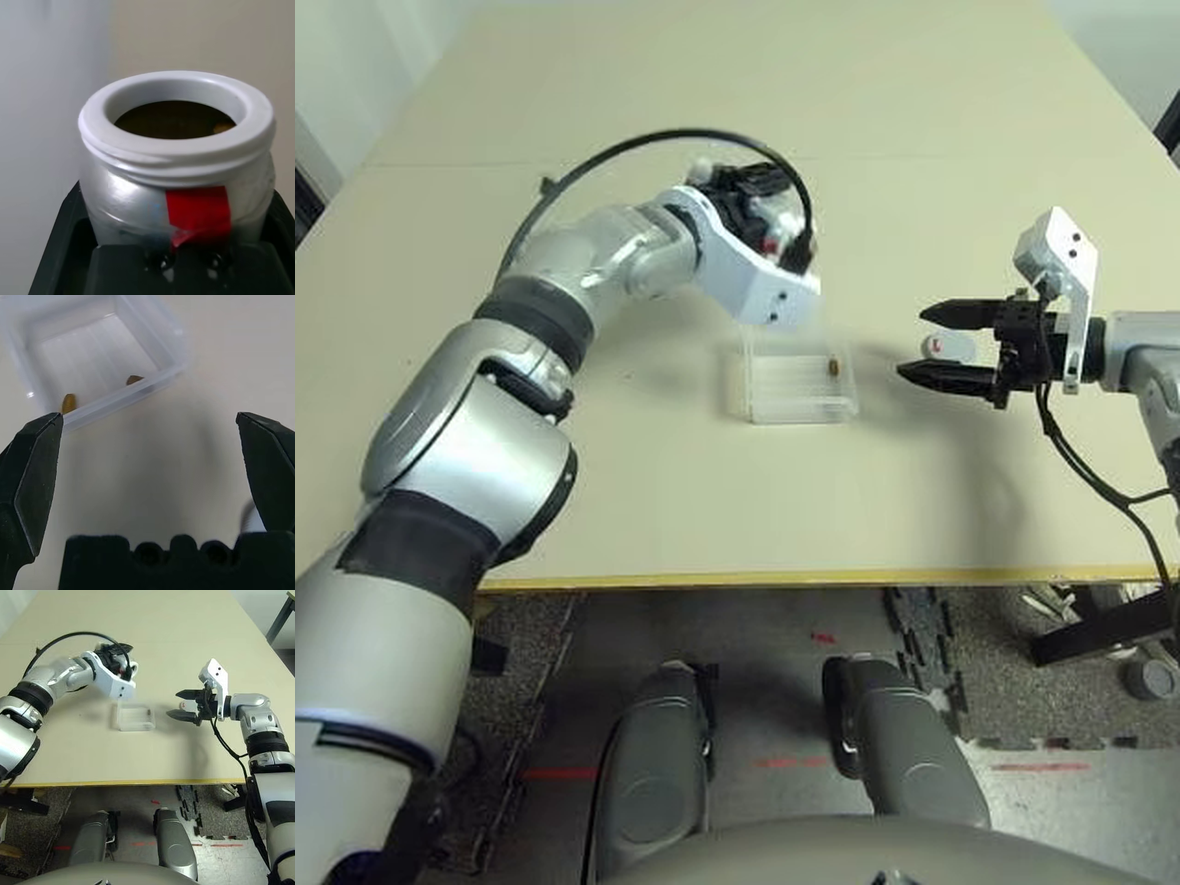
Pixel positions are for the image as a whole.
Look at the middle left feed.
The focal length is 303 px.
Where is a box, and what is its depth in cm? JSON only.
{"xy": [92, 356], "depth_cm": 24.0}
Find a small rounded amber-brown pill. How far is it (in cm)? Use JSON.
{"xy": [70, 404], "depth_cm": 21.1}
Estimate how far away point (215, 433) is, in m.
0.197
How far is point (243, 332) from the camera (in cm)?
24.7
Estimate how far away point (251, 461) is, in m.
0.111
